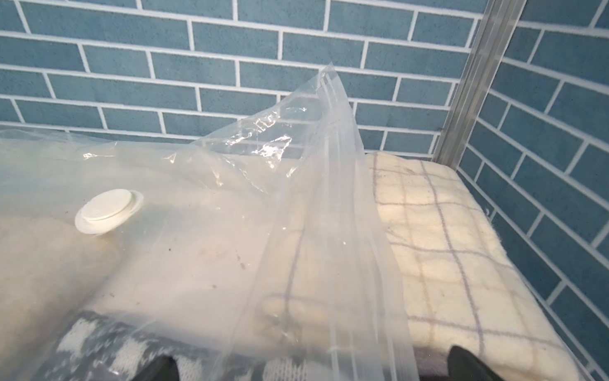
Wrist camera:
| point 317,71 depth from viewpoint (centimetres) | 43.3 |
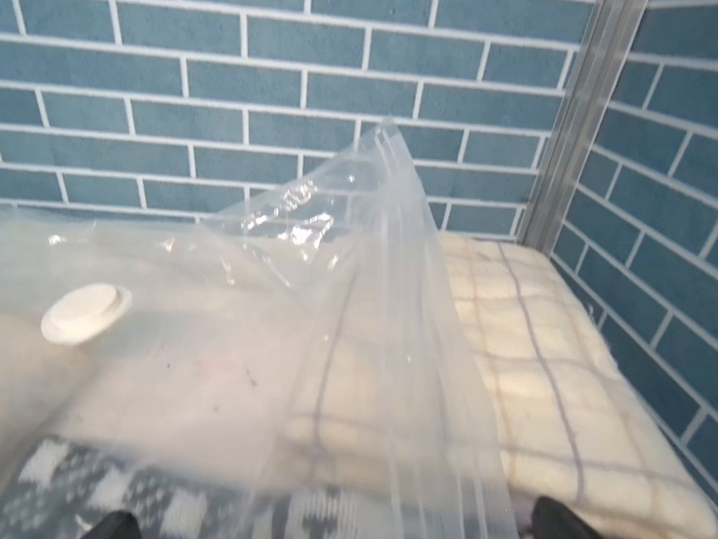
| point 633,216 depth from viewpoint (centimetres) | 41.9 |
